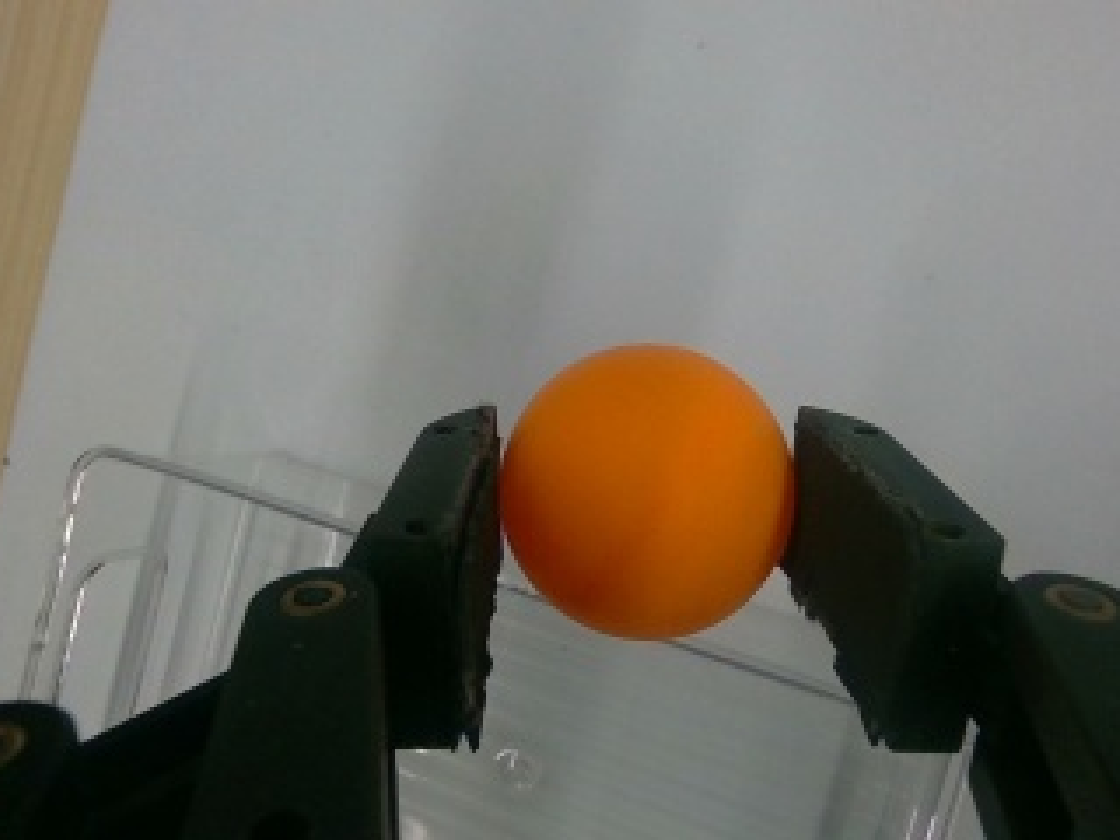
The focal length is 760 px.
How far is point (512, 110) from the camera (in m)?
0.27
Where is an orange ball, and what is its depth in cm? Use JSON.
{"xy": [645, 484], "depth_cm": 8.3}
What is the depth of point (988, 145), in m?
0.23
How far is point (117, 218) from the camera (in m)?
0.31
